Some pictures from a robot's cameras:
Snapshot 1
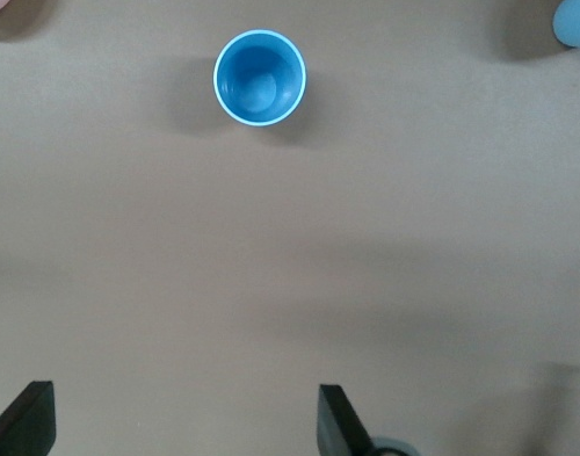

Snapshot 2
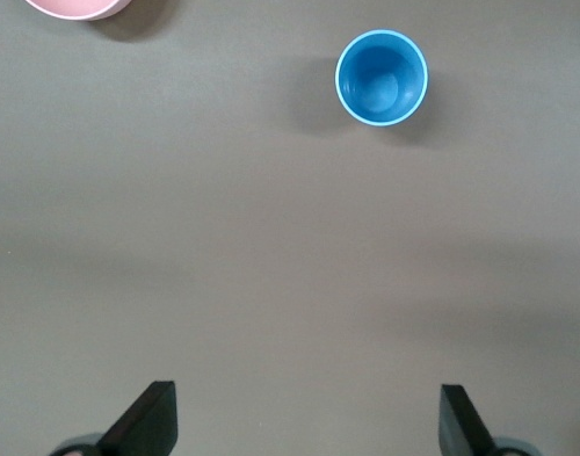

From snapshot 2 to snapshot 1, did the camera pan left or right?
right

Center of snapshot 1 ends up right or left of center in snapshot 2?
right

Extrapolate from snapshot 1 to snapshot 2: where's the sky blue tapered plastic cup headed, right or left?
right

